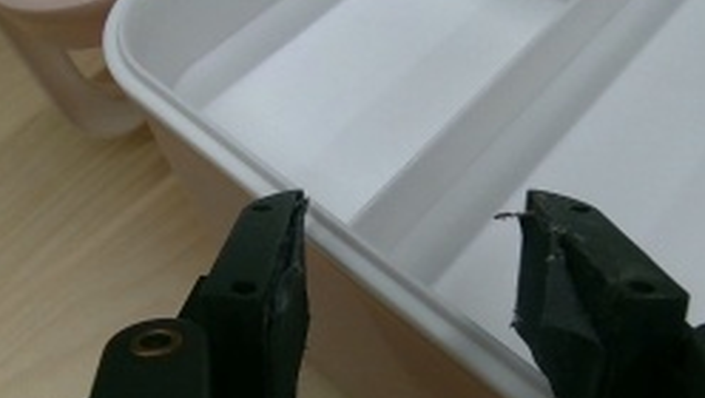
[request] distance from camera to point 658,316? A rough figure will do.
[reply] 70 mm
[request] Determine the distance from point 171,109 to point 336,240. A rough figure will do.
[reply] 53 mm
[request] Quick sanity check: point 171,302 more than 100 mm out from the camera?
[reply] yes
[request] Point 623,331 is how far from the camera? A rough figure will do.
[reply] 71 mm
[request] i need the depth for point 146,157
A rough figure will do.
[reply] 280 mm
